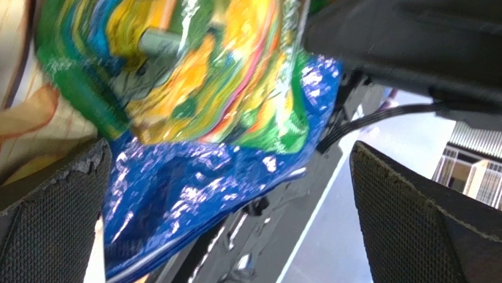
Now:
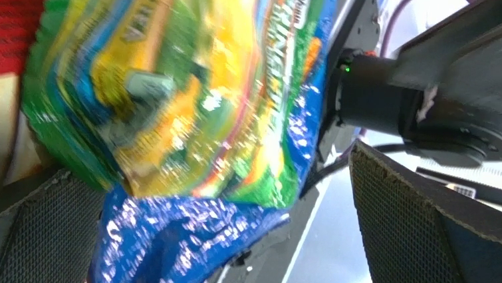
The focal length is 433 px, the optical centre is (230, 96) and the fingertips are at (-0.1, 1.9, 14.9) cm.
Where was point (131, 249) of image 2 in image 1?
[137, 180]
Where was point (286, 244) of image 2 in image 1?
[305, 199]
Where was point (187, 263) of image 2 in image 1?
[193, 198]
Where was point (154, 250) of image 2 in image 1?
[159, 183]
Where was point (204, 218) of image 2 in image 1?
[208, 156]
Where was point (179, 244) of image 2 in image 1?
[184, 179]
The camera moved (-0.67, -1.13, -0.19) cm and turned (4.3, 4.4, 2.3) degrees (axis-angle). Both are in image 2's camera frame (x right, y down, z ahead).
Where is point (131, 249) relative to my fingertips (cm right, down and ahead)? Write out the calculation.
In image 1: (137, 180)
Lens distortion: small
Without the rotation = (137, 180) rotated by (-4.3, -4.4, -2.3) degrees = (104, 221)
Shift in y = 221 - 249 = -28 px
Pixels from centre = 221 - 96 = 125 px
Depth = (focal length × move down - pixels from centre × move ahead) / shift = (433 × (-1.13) - 125 × (-0.19)) / (-28) = (-489.29 - (-23.75)) / (-28) = -465.54 / (-28) = 16.6 cm
Right of the camera = (x - centre x) × depth / focal length = (131 - 230) × 16.6 / 433 = -3.8 cm
Down from the camera = (y - centre y) × depth / focal length = (249 - 96) × 16.6 / 433 = 5.9 cm
Offset = (right, down, depth) - fingertips = (-3.8, 5.9, 16.6) - (-0.1, 1.9, 14.9) = (-3.7, 4.0, 1.7) cm
Between the fingers? no
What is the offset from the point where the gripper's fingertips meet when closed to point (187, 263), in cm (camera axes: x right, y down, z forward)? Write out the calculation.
In image 1: (193, 198)
Lens distortion: small
Without the rotation = (193, 198) rotated by (-4.3, -4.4, -2.3) degrees = (163, 236)
Shift in y = 236 - 263 = -27 px
Pixels from centre = 236 - 96 = 140 px
Depth = (focal length × move down - pixels from centre × move ahead) / shift = (433 × (-1.13) - 140 × (-0.19)) / (-27) = (-489.29 - (-26.6)) / (-27) = -462.69 / (-27) = 17.1 cm
Right of the camera = (x - centre x) × depth / focal length = (187 - 230) × 17.1 / 433 = -1.7 cm
Down from the camera = (y - centre y) × depth / focal length = (263 - 96) × 17.1 / 433 = 6.6 cm
Offset = (right, down, depth) - fingertips = (-1.7, 6.6, 17.1) - (-0.1, 1.9, 14.9) = (-1.6, 4.7, 2.2) cm
Between the fingers? no
